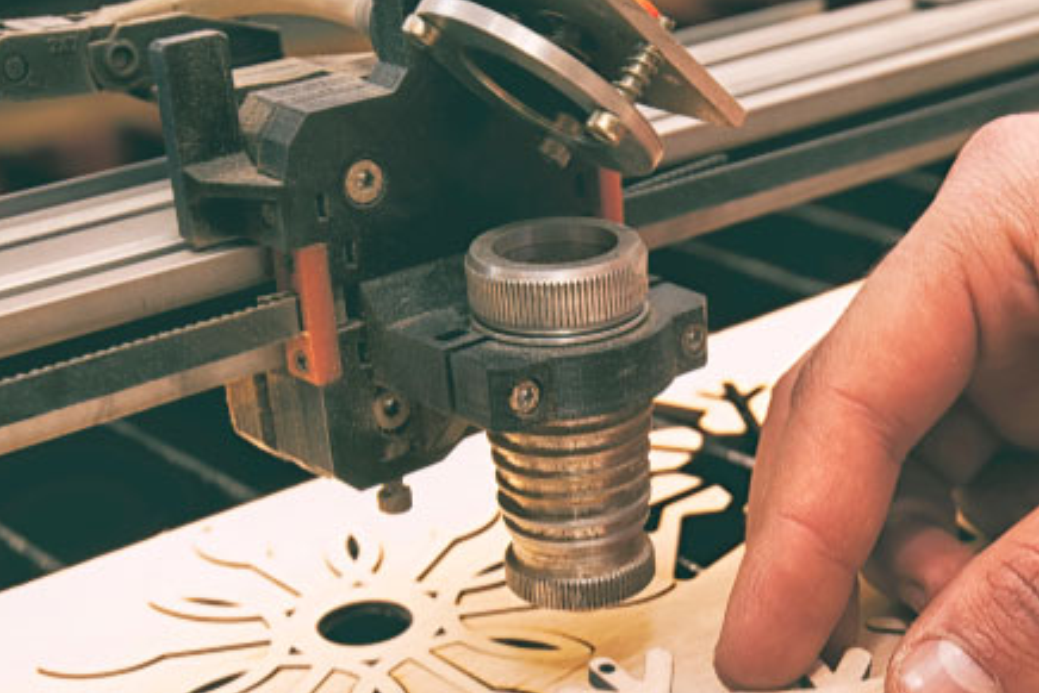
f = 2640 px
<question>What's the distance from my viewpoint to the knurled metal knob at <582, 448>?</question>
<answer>about 47.2 centimeters</answer>
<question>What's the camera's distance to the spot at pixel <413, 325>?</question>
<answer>about 46.6 centimeters</answer>
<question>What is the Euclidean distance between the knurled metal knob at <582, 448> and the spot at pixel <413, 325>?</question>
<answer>about 3.7 centimeters</answer>
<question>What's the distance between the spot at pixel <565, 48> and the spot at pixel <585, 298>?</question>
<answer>about 4.2 centimeters</answer>
